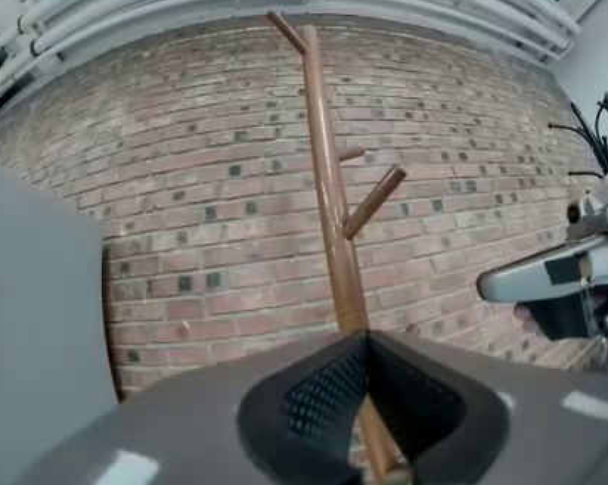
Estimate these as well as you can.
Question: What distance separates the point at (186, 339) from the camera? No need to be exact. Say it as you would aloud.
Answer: fifty-five centimetres

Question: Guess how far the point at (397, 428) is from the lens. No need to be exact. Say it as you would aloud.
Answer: eight centimetres

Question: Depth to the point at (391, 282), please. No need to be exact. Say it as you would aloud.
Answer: fifty-five centimetres

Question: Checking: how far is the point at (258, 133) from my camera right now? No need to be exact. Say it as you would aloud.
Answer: sixty-five centimetres

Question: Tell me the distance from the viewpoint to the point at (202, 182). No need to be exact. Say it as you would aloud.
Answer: sixty-three centimetres

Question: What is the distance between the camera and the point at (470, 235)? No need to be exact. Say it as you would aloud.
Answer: fifty-six centimetres

